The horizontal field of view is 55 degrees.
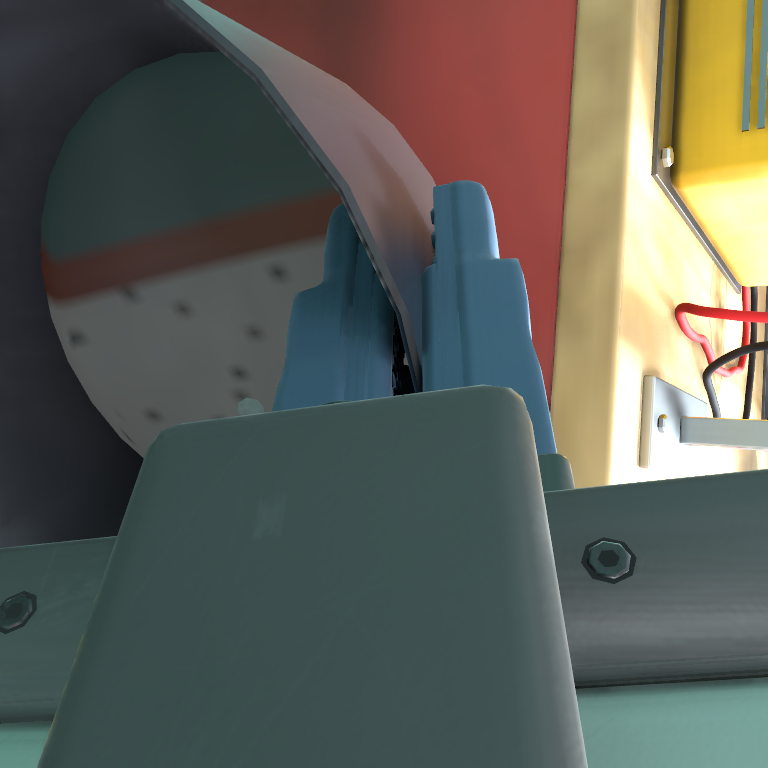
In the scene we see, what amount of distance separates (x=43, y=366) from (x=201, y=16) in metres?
0.17

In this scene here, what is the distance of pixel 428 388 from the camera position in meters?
0.10

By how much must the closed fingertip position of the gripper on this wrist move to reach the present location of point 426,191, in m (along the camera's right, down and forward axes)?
(0.003, -0.016, 0.017)

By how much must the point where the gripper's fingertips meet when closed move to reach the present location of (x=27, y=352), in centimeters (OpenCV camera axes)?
(-12.5, 1.9, 8.6)

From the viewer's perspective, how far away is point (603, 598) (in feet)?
0.21

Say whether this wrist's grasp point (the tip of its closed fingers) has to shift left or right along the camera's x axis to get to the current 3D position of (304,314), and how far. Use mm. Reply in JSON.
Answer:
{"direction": "left", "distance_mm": 20}

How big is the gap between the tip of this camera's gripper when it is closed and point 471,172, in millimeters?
366

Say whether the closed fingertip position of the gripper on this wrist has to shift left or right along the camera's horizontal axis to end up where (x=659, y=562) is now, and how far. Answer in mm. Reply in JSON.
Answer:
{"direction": "right", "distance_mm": 18}

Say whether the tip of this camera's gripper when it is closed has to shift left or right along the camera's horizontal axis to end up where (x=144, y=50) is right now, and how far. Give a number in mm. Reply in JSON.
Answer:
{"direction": "left", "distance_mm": 70}

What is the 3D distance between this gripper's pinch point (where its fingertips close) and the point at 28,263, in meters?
0.15

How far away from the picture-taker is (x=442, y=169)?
0.51 meters

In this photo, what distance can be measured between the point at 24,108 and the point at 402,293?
0.487ft

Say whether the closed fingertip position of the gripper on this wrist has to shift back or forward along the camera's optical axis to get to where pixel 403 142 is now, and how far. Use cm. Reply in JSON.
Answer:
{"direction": "forward", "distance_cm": 2.9}

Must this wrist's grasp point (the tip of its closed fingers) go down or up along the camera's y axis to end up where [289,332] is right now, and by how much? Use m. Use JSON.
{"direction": "down", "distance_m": 0.021}

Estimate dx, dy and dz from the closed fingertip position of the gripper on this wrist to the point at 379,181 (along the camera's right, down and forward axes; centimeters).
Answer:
(-0.8, -0.6, -2.9)

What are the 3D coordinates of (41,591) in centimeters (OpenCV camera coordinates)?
(-3.7, 2.2, 7.9)

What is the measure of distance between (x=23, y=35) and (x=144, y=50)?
0.03 metres

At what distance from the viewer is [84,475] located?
0.796 feet

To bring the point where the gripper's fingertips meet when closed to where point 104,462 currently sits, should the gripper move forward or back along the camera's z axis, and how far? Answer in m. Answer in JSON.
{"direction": "forward", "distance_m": 0.094}

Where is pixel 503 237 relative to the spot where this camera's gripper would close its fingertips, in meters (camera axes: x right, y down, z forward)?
(0.071, -0.067, 0.324)
